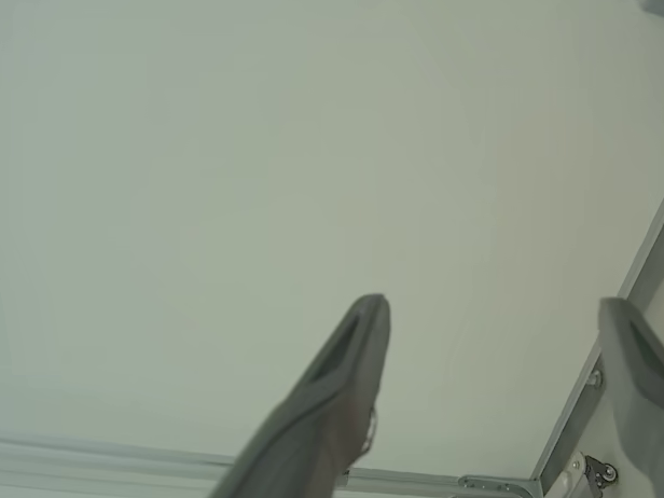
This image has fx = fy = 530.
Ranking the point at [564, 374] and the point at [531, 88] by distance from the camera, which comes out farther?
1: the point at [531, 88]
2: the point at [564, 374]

2

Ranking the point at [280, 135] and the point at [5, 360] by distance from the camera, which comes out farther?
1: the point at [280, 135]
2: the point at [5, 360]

2

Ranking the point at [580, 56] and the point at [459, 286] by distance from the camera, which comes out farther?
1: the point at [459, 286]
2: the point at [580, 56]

1

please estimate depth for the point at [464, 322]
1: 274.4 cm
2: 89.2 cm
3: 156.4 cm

2

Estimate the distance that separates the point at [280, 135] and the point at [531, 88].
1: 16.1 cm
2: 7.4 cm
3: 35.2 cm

3

